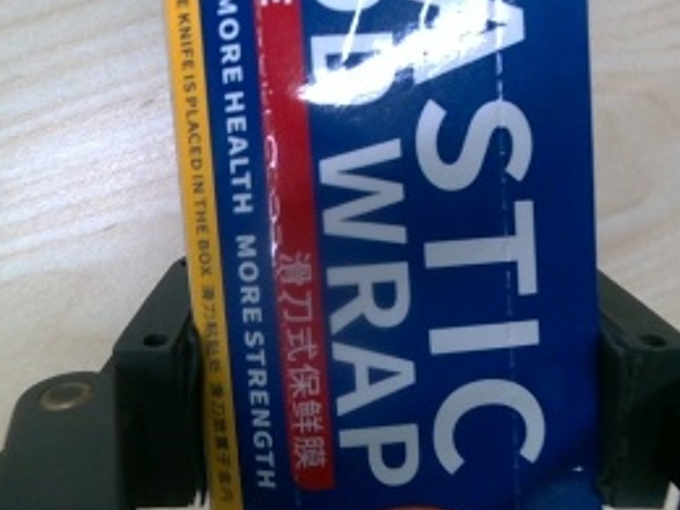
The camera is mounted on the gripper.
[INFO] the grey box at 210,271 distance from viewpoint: No grey box in view
[INFO] direct distance pixel 438,362–pixel 132,85: 8.5 centimeters
